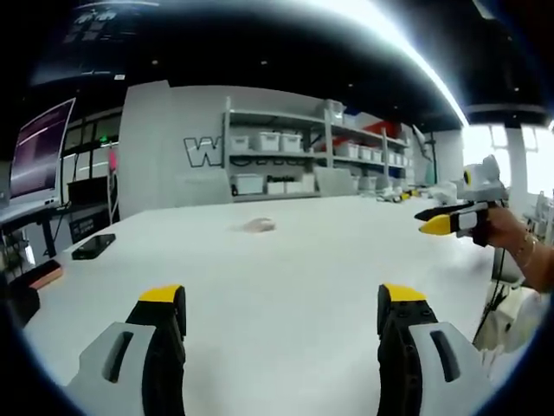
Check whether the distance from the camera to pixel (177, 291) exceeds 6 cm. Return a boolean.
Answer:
true
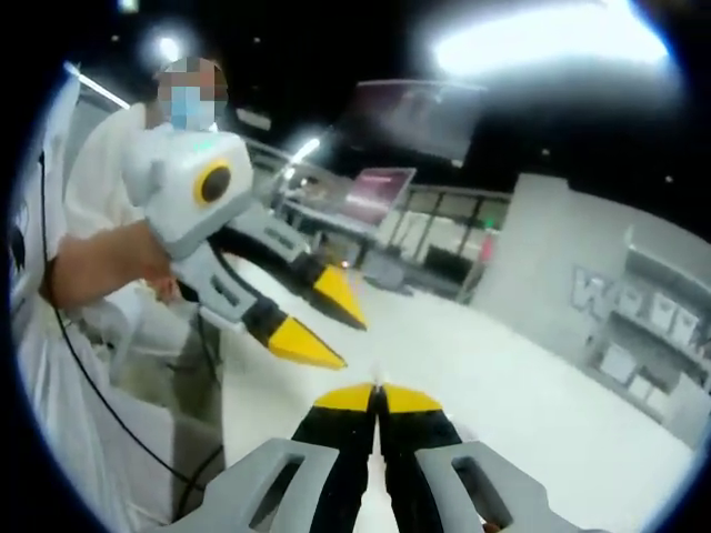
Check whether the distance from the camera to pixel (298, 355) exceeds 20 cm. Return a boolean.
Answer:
false
